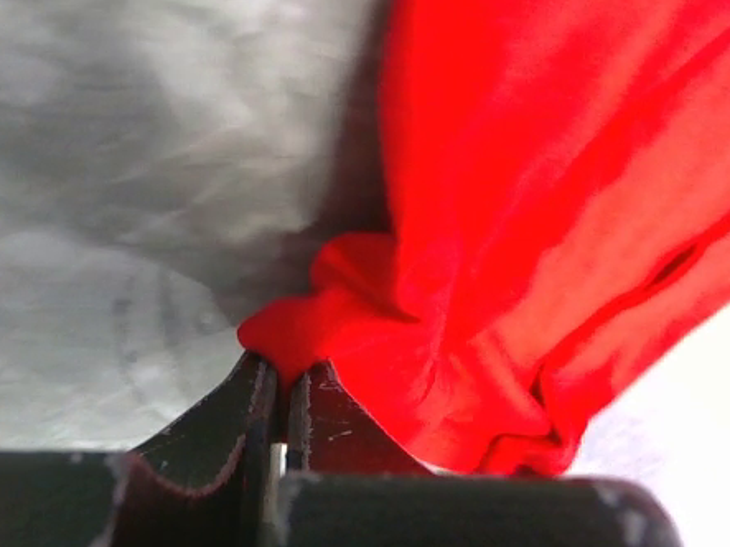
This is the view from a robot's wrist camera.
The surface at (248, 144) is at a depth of 4.7 inches.
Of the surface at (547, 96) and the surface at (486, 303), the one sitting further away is the surface at (486, 303).
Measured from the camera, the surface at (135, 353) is 5.7 inches away.
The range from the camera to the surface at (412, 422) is 7.7 inches.
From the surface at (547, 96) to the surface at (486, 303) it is 2.6 inches.
